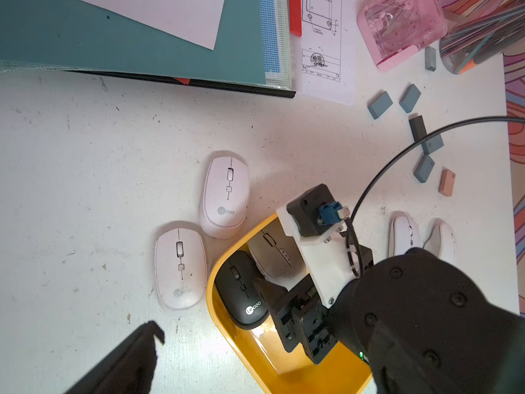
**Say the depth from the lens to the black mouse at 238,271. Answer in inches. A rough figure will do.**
about 12 in

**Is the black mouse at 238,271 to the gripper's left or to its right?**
left

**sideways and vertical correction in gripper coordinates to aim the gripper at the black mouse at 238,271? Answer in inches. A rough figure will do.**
1 in to the left, 5 in down

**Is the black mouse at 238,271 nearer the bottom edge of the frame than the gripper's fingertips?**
no

